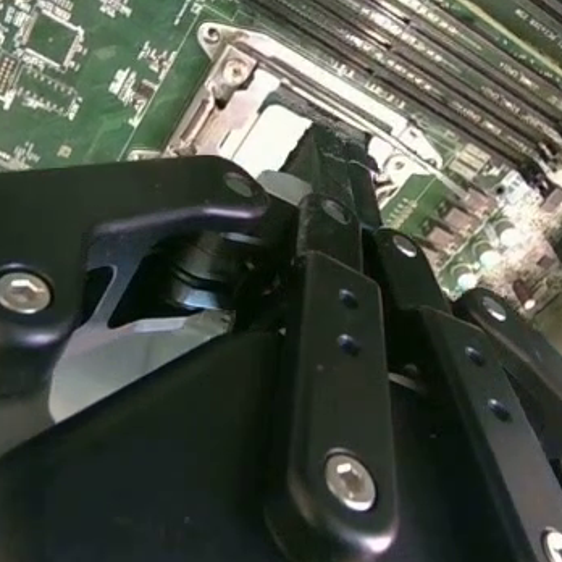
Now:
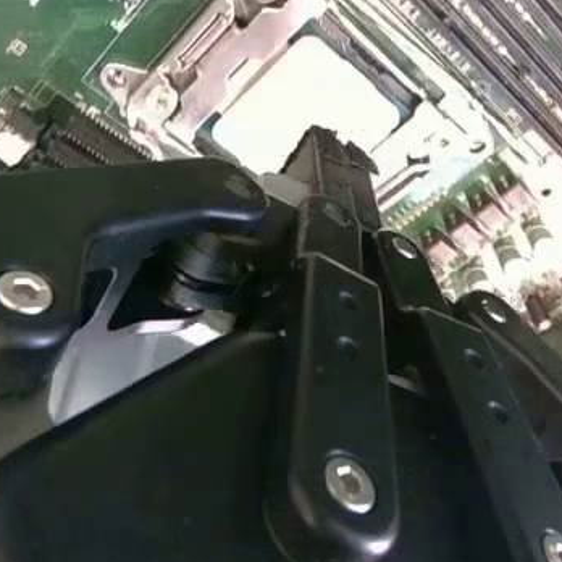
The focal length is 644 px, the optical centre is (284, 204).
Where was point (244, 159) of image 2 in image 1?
hidden
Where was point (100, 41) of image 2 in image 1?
[123, 135]
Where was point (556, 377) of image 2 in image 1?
on the gripper
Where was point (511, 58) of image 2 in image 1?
[436, 91]
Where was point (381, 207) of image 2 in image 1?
hidden
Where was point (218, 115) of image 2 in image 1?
hidden
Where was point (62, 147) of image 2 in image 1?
hidden
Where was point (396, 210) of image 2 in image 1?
hidden
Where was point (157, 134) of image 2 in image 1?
hidden
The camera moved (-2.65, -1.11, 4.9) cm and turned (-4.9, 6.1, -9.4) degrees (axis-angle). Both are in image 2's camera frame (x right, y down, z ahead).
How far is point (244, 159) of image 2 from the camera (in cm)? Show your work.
Match in image 1: hidden, so can't triangulate
Depth by eye: about 18.9 cm
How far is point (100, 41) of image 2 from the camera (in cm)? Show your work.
Match in image 1: (123, 135)
Lens distortion: small
With the camera's turn undone = (123, 135) rotated by (4.9, -6.1, 9.4) degrees = (64, 43)
Parallax in x = 64 - 100 = -36 px
Pixels from centre = 64 - 284 = -220 px
Depth = (focal length * move right - pixels from centre * move ahead) / parallax = (644 * (-2.65) - (-220) * 4.9) / (-36) = (-1706.6 - (-1078)) / (-36) = -628.6 / (-36) = 17.5 cm
